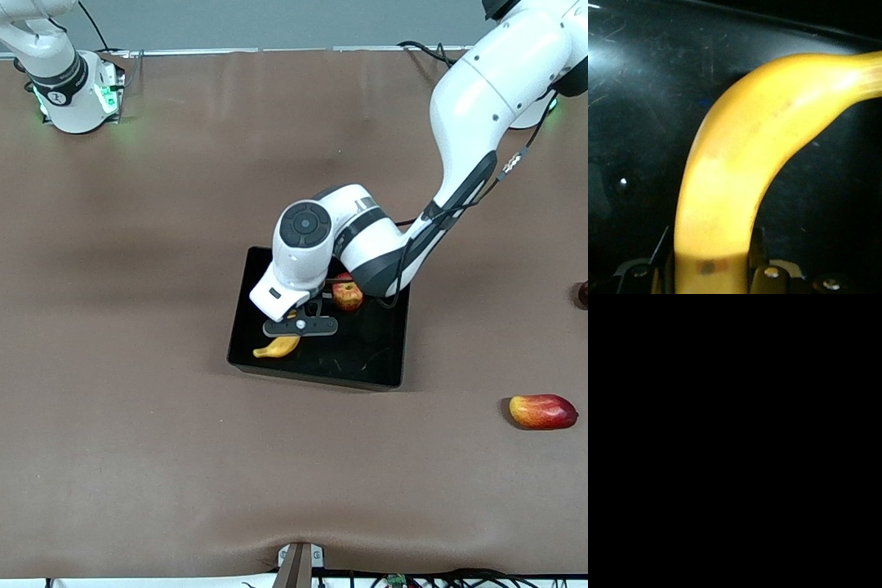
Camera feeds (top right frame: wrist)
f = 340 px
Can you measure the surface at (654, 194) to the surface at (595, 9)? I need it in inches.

My estimate is 4.2 inches.

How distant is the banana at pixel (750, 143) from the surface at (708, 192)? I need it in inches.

roughly 0.9 inches

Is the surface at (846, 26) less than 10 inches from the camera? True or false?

True.

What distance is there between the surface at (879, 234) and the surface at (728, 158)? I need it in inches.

The distance is about 5.2 inches.

